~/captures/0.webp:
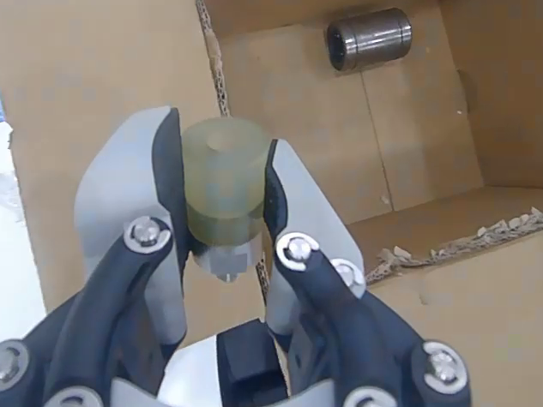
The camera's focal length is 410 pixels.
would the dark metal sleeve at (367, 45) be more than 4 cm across Yes
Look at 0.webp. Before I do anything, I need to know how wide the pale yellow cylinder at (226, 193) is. 2.2 cm
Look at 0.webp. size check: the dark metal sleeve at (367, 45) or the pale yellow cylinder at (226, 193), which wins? The dark metal sleeve
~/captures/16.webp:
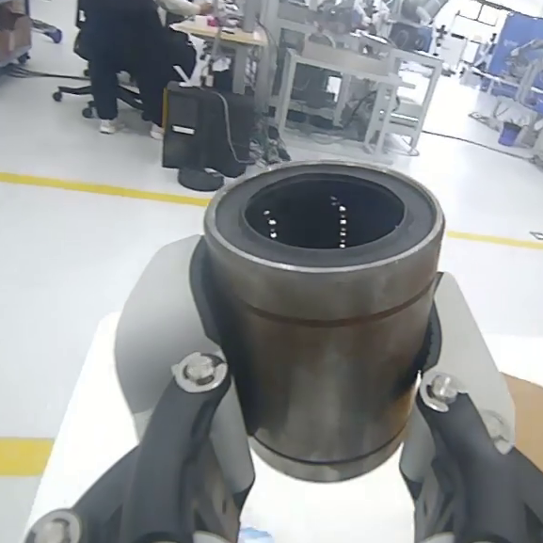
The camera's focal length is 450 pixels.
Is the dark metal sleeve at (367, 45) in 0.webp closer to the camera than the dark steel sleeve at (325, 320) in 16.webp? No
